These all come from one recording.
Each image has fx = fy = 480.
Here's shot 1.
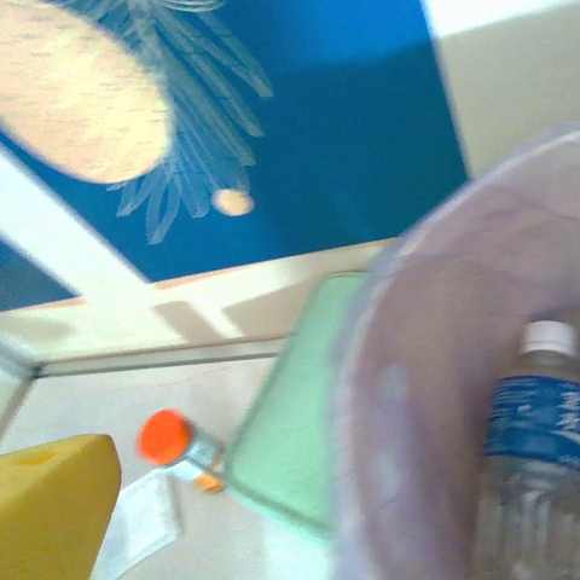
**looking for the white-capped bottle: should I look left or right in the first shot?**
Right

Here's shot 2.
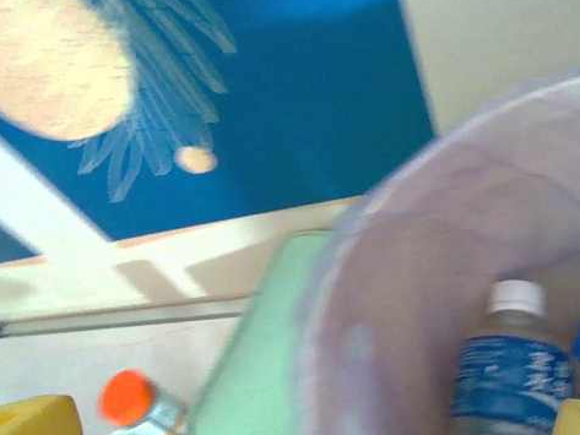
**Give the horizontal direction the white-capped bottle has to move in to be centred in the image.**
Left

